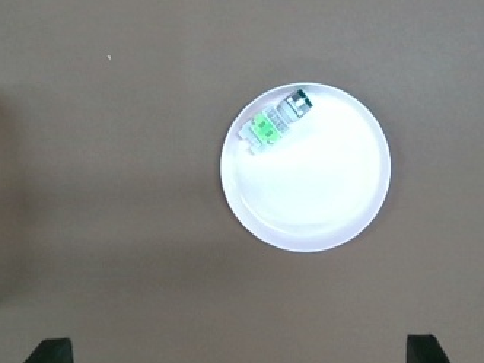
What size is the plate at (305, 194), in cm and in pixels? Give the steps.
Real size ≈ 18.5 cm
Edges: (220, 167), (389, 167)
Size in the image = 389 − 220 = 169 px
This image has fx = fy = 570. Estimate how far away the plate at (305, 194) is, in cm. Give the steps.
Distance from the camera = focal length × real size ÷ size in the image = 570 × 18.5 ÷ 169 = 62.4 cm
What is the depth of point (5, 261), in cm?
64.6
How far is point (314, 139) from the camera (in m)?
0.626
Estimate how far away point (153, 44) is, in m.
0.629
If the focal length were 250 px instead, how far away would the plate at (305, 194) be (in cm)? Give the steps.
Distance from the camera = focal length × real size ÷ size in the image = 250 × 18.5 ÷ 169 = 27.4 cm
